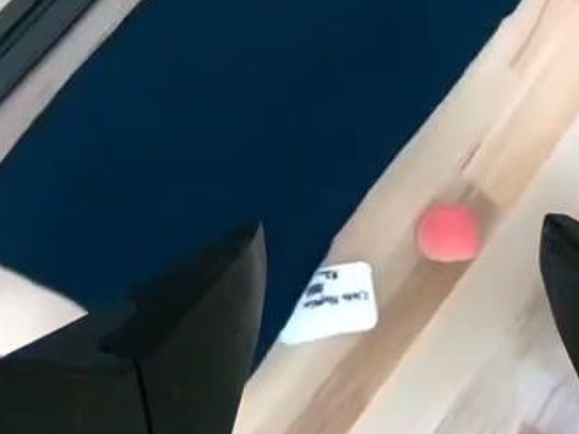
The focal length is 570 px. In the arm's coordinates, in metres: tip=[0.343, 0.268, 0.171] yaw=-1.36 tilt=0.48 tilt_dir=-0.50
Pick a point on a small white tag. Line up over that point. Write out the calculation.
Small white tag: pixel (334, 300)
Where the gripper would land: (256, 189)
Error right in the picture ≈ 0.040 m
Error up in the picture ≈ -0.057 m
Picture right, in the arm's axes = (cos(yaw), sin(yaw)) = (cos(-1.36), sin(-1.36)) = (0.209, -0.978)
Picture up, in the arm's axes = (-sin(yaw), cos(yaw)) = (0.978, 0.209)
Move = error right × picture right + error up × picture up = 0.040 × (0.209, -0.978) + (-0.057) × (0.978, 0.209) = (-0.047, -0.051) m
New position = tip + move = (0.343, 0.268) + (-0.047, -0.051) = (0.296, 0.217) m
Length of the move = √((-0.047)² + (-0.051)²) = 0.069 m
Lined up before moving (within 0.02 m)? 0.069 ≥ 0.02, so no
